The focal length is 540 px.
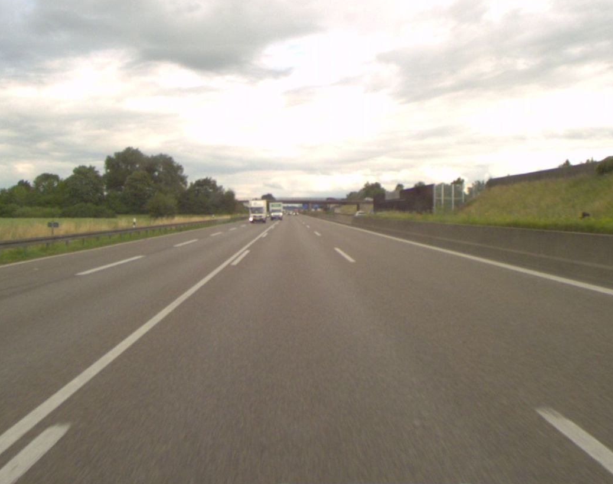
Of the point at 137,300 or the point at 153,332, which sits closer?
the point at 153,332

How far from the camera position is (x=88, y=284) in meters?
12.8

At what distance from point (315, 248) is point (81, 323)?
48.9 feet

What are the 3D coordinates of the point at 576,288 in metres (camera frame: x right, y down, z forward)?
(5.18, 0.88, 10.72)

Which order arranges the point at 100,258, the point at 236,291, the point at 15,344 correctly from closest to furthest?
the point at 15,344 → the point at 236,291 → the point at 100,258

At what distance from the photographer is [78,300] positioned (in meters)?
10.5

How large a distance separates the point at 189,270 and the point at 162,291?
14.0 ft

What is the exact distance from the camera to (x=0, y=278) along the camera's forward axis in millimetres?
14436

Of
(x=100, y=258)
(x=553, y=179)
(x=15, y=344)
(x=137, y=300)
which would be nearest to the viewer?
(x=15, y=344)

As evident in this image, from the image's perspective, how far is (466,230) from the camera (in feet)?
64.0

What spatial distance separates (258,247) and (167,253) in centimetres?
430

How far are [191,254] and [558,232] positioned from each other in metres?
13.4

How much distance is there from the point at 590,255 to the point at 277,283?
667cm

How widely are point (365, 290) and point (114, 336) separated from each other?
5260mm

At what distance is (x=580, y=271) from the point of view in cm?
1168

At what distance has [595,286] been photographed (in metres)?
10.9

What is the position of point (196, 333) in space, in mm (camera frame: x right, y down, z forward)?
(-1557, 1258, 7496)

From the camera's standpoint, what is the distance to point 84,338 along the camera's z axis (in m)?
7.29

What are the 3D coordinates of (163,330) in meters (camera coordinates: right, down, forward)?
(-2.05, 1.25, 7.62)

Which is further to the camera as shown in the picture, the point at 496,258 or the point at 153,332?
the point at 496,258

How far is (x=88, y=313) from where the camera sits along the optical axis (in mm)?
9113

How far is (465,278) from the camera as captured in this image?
12.4 meters

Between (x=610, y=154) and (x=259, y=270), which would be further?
(x=610, y=154)
